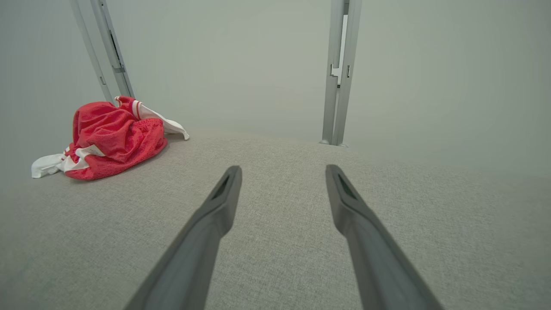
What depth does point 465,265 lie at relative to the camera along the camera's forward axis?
0.687ft

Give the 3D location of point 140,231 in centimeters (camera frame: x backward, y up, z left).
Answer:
(-26.8, -9.9, 17.3)

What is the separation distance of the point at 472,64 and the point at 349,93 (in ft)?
1.031

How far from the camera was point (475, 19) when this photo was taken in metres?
0.493

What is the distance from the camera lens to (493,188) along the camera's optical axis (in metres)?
0.318

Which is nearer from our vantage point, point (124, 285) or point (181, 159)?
point (124, 285)

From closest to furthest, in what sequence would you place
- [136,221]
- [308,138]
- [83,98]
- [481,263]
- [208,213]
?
[208,213], [481,263], [136,221], [308,138], [83,98]

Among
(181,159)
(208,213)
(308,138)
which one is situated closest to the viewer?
(208,213)

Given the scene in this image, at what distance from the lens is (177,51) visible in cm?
87.4

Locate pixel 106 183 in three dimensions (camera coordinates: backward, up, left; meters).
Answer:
(-0.363, -0.051, 0.295)

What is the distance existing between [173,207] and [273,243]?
156mm

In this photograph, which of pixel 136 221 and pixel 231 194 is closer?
pixel 231 194

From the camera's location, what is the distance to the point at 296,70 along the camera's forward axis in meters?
0.725

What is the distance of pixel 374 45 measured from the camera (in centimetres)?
60.0

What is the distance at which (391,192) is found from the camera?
12.16 inches

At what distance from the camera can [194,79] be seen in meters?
0.904

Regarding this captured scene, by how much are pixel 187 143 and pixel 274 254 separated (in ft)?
1.164

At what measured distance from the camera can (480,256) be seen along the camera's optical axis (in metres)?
0.216

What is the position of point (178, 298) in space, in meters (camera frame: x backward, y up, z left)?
(-0.053, -0.036, 0.025)

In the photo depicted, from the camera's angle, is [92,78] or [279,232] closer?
[279,232]

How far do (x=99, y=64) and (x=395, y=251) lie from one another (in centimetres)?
129.8

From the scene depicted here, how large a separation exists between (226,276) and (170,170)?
0.238m

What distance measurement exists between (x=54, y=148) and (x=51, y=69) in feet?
1.035
